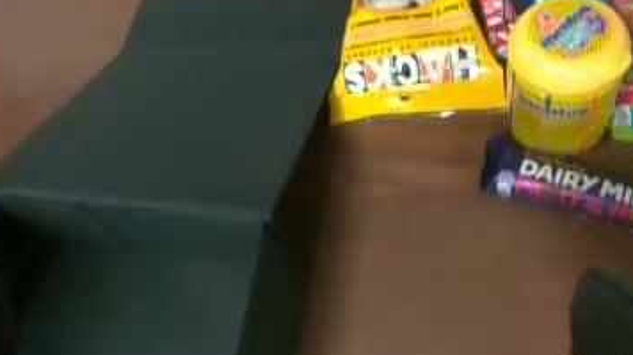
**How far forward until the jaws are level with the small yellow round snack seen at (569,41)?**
Something like 7.7 in.

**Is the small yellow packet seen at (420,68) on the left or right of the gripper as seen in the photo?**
Easy: right.

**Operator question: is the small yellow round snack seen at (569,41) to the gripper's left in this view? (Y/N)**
N

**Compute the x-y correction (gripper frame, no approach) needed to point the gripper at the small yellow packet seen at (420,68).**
It's 3.4 in to the right and 2.4 in down.

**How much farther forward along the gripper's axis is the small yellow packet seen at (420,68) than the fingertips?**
Approximately 10.8 in.

